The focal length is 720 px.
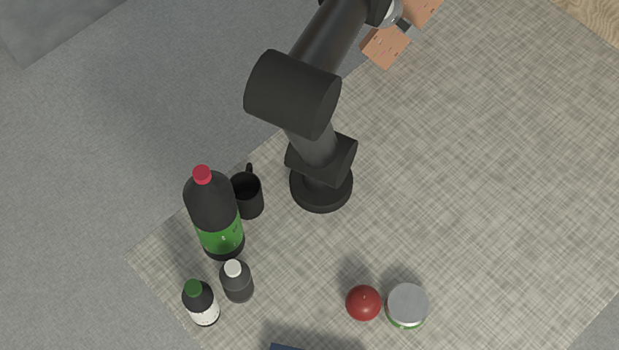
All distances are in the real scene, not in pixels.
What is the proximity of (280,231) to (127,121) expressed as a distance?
3.333 ft

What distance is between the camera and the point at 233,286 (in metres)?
1.31

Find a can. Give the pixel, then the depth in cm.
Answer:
[406,305], 135.3 cm

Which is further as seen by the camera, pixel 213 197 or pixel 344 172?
pixel 344 172

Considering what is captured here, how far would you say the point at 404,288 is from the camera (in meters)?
1.37

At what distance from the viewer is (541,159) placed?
1528 millimetres

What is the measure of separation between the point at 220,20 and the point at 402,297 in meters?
1.42

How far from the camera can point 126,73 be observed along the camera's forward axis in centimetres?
236.6

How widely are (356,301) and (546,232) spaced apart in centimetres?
42.9

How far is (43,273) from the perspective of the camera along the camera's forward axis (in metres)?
2.06

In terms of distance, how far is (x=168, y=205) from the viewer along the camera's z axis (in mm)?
2151

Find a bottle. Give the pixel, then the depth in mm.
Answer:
(236, 281), 1304 mm

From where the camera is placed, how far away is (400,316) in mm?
1344

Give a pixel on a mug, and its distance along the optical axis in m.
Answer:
(247, 191), 1.497 m

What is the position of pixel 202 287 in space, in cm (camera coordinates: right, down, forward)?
(-18.8, 19.8, 125.9)

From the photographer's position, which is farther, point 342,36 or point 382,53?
point 382,53

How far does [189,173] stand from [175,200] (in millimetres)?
97

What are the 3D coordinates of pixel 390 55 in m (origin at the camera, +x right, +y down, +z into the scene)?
(0.174, -0.258, 1.547)

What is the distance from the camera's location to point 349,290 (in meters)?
1.36

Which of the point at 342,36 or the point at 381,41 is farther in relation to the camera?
the point at 381,41
